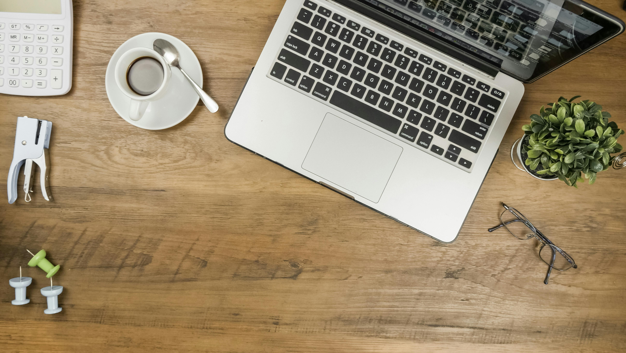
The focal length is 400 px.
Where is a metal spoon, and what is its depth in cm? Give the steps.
Position in the image: (174, 62)
Endpoints: (156, 39), (216, 111)
Apparent span = √((216 - 156)² + (111 - 39)²) = 94 px
Actual span ≈ 11.6 cm
Distance = focal length · actual span / apparent span = 400 · 11.6 / 94 = 49.4 cm
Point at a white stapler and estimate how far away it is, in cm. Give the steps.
Position in the image: (29, 155)
Endpoints: (26, 201), (35, 119)
Apparent span = √((35 - 26)² + (201 - 119)²) = 82 px
Actual span ≈ 10.5 cm
Distance = focal length · actual span / apparent span = 400 · 10.5 / 82 = 51.2 cm
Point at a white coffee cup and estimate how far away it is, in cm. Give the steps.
Position in the image: (126, 90)
Endpoints: (139, 47), (141, 118)
Apparent span = √((141 - 139)² + (118 - 47)²) = 71 px
Actual span ≈ 8.1 cm
Distance = focal length · actual span / apparent span = 400 · 8.1 / 71 = 45.6 cm
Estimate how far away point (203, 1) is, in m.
0.528
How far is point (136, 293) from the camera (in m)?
0.528
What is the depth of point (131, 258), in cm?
52.9
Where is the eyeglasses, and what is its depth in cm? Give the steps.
Position in the image: (531, 232)
Endpoints: (502, 205), (568, 269)
Apparent span = √((568 - 502)² + (269 - 205)²) = 92 px
Actual span ≈ 12.1 cm
Distance = focal length · actual span / apparent span = 400 · 12.1 / 92 = 52.6 cm
